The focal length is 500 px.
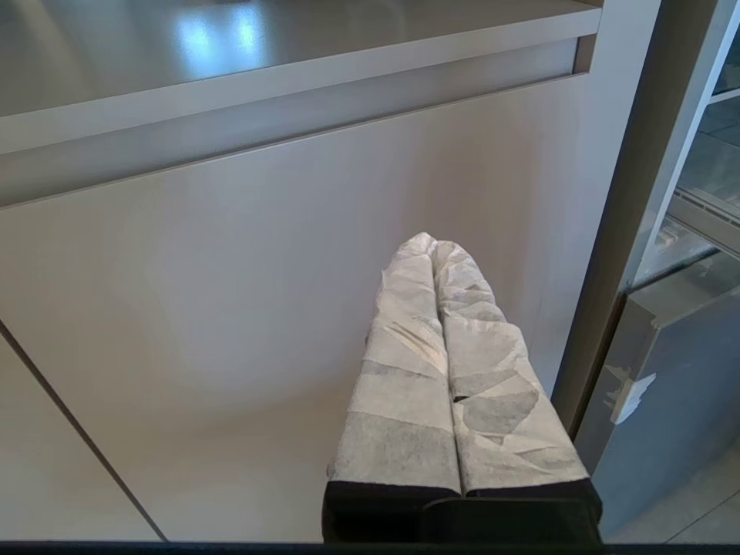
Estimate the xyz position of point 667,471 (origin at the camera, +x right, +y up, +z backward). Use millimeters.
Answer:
(738, -482, -1196)

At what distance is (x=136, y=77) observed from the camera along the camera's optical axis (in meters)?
0.28

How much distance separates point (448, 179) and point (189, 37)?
21.4 centimetres

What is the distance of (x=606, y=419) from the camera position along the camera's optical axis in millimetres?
869

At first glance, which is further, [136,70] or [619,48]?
[619,48]

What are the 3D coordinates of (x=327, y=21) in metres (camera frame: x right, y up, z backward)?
(-0.029, 0.177, -0.348)

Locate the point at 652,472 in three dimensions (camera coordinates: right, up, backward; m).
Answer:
(0.672, -0.465, -1.148)

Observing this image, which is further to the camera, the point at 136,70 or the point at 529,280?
the point at 529,280

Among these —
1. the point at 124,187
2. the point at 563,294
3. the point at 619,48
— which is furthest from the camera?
the point at 563,294

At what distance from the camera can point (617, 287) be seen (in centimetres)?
68.7

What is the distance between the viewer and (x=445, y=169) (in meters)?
0.41

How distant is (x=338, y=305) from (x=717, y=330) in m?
0.66

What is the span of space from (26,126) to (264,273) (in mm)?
164

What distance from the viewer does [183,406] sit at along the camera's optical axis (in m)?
0.40

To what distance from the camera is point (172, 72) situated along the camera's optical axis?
0.29 metres

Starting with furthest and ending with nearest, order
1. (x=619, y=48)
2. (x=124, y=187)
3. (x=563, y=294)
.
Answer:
(x=563, y=294) → (x=619, y=48) → (x=124, y=187)

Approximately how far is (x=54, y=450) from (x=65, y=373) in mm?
71

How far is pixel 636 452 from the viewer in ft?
3.23

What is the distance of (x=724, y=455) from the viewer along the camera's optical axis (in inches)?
55.87

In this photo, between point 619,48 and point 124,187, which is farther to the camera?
point 619,48

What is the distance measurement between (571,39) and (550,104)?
0.05 metres

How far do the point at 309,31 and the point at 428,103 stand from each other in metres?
0.10

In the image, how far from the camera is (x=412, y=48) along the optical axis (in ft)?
1.09
